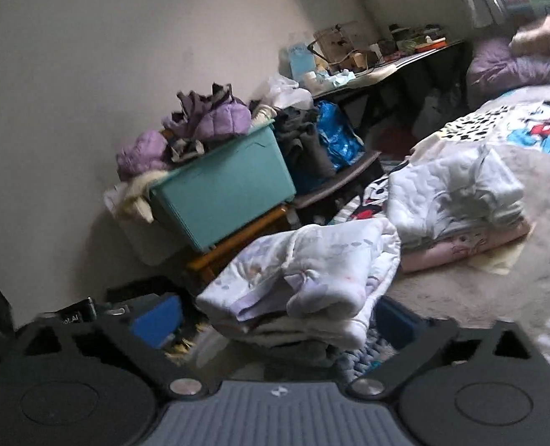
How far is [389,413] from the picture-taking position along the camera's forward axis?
0.047 m

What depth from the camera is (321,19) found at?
1559mm

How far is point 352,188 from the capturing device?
118.1 cm

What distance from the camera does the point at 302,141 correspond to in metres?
1.135

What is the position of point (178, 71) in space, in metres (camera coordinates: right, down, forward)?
(-0.457, -0.718, 1.294)

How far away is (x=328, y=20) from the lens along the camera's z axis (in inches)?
62.06

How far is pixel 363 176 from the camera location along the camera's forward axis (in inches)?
47.63

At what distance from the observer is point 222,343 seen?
475 mm

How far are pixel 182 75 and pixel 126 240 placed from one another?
819 mm

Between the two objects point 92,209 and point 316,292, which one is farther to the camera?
point 92,209

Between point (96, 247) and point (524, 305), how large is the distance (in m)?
1.516

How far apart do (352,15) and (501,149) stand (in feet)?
5.211

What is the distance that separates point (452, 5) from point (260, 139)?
51.60 inches

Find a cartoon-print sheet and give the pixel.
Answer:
[539, 126]

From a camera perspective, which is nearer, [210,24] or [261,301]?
[261,301]

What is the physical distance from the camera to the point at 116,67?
116.0 centimetres

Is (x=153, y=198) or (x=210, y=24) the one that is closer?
(x=153, y=198)

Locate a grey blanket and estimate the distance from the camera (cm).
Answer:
[489, 301], 30.3 cm

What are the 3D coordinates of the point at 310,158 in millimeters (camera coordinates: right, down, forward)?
(136, -244, 1161)
